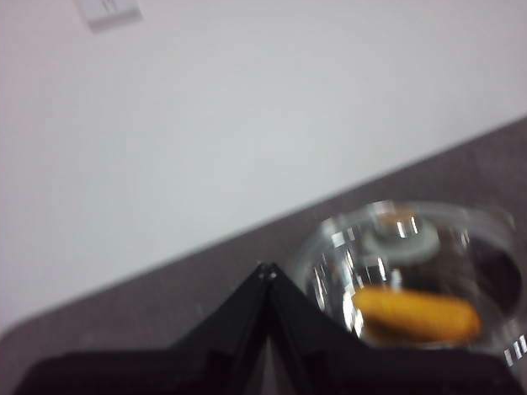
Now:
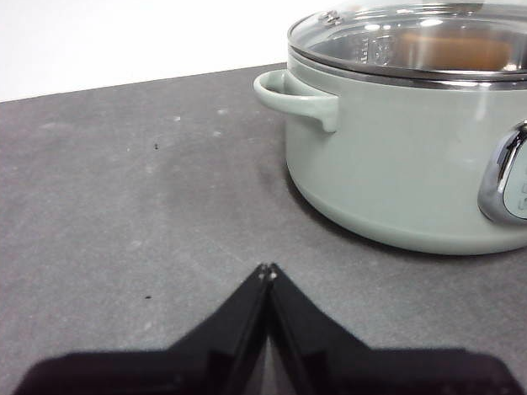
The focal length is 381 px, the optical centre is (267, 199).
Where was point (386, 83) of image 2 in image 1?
hidden
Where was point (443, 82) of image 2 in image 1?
hidden
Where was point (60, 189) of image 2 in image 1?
out of view
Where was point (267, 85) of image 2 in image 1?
hidden
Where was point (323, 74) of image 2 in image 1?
hidden
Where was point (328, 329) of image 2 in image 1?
on the gripper
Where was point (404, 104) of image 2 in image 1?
hidden
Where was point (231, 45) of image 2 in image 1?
[229, 217]
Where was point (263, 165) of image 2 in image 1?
hidden
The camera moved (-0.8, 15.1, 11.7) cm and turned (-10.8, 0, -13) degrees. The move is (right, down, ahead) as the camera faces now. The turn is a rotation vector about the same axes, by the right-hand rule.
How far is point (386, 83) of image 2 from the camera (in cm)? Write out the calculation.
In image 1: hidden, so can't triangulate
Depth by eye ≈ 21.5 cm
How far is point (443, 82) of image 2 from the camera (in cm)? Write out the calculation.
In image 1: hidden, so can't triangulate
Depth by eye ≈ 20.1 cm
